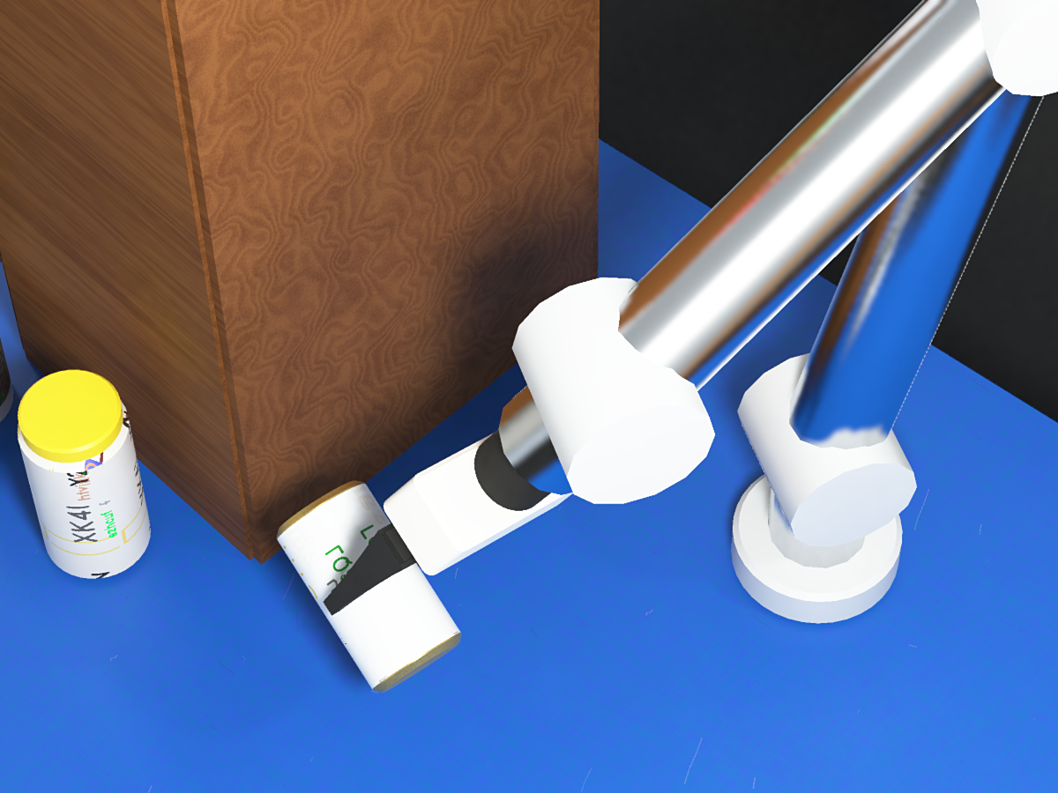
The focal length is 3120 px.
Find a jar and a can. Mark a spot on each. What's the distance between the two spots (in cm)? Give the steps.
Jar: at (84, 473), depth ≈ 201.5 cm
Can: at (383, 614), depth ≈ 193.6 cm
Gap across the image ≈ 21.5 cm
Depth gap = 201.5 - 193.6 = 7.9 cm
Total distance = sqrt(gap across the image^2 + depth gap^2) = sqrt(21.5^2 + 7.9^2) = 22.9 cm
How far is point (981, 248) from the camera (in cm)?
248.2
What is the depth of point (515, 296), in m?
2.161
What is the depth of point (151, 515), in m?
2.152
